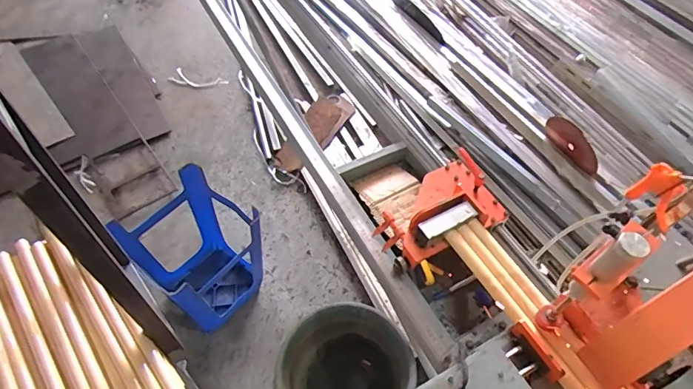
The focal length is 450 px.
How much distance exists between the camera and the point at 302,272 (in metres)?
1.697

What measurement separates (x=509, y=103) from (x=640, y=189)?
1426 millimetres

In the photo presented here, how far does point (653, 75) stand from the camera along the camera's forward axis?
2.091 metres

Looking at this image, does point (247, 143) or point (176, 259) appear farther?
point (247, 143)

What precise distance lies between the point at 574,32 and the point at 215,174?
1.992 m

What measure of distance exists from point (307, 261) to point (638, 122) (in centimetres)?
153.1

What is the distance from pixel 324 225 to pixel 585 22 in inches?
75.23

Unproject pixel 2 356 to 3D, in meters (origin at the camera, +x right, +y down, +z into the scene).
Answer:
(-0.896, 0.424, 1.163)

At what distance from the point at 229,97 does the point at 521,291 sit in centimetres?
198.9

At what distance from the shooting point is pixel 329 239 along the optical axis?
1.782m

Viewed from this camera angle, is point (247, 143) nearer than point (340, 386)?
No

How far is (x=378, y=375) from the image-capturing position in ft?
4.603

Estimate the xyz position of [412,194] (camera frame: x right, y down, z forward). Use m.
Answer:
(0.162, -0.001, 1.092)

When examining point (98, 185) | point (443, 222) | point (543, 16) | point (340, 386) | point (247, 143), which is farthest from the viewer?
point (543, 16)

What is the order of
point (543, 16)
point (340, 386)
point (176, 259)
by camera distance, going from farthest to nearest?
point (543, 16) > point (176, 259) > point (340, 386)

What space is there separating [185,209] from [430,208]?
1250 millimetres

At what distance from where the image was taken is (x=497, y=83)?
222.1 centimetres

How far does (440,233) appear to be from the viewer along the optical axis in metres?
0.911

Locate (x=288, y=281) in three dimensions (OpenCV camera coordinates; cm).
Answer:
(-21.9, 32.8, 168.0)

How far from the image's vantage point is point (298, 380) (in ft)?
4.699

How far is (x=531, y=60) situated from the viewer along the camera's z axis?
7.784 feet

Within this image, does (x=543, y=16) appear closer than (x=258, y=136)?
No

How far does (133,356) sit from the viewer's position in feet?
3.026
